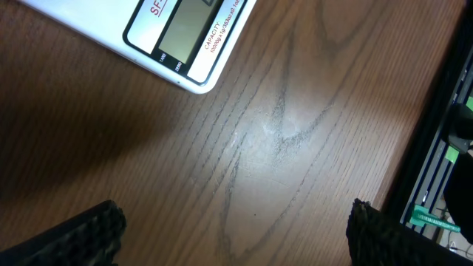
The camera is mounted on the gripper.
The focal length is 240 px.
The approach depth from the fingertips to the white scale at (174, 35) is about three inches.
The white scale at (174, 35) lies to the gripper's left.
